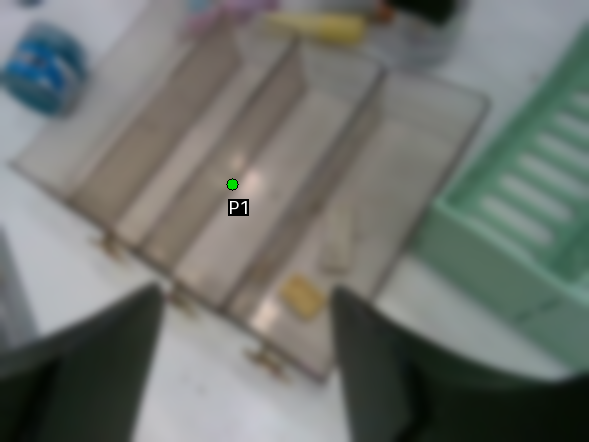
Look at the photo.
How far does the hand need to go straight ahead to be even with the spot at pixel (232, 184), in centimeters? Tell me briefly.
The spot at pixel (232, 184): 18.9 cm.
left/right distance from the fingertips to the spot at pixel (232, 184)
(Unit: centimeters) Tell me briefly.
Roughly 2.2 cm to the left.
